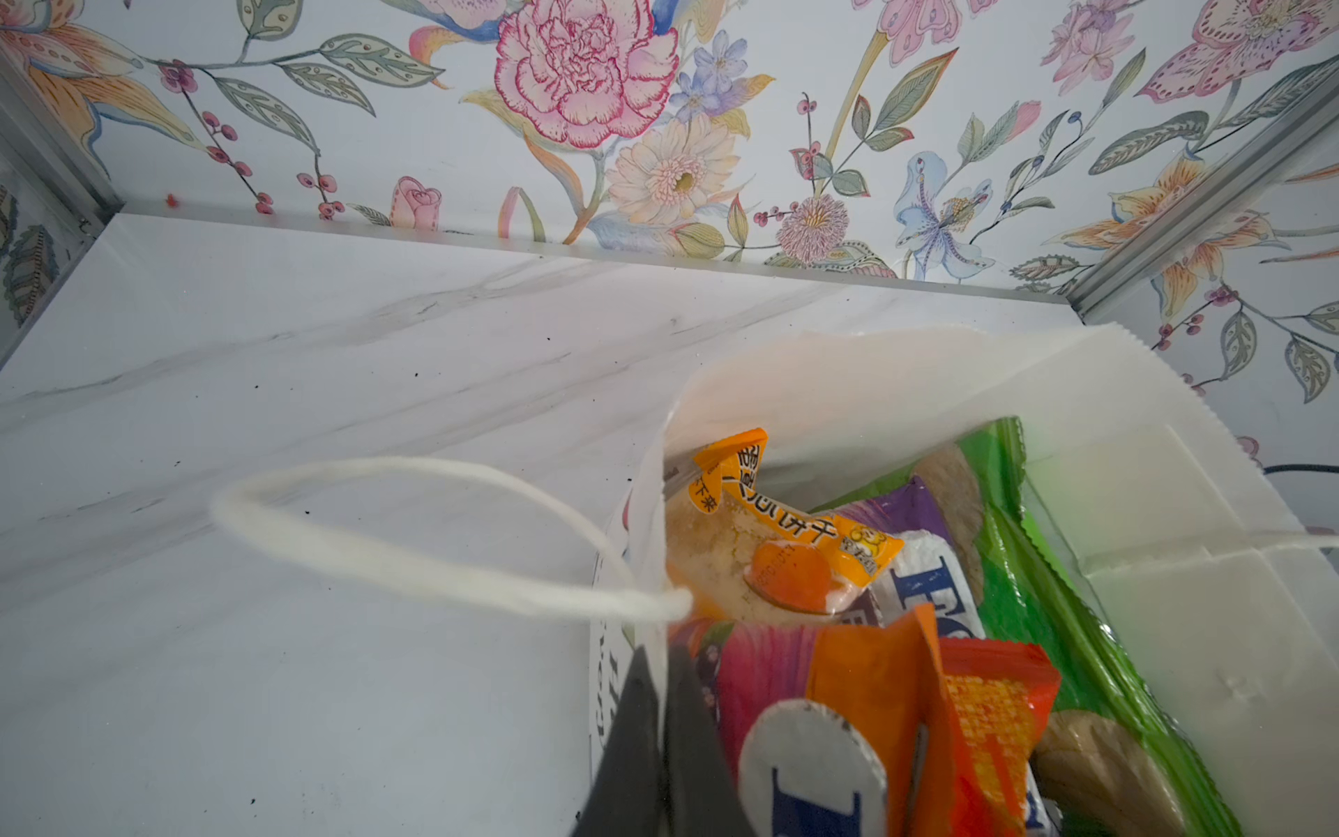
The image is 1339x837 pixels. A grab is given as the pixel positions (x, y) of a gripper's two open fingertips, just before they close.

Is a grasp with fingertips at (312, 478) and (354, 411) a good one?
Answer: No

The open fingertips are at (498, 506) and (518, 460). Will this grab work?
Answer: Yes

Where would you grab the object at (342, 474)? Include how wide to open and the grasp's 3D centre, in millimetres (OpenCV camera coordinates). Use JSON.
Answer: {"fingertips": [[457, 510], [489, 443]], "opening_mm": 56, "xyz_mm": [-146, 49, 363]}

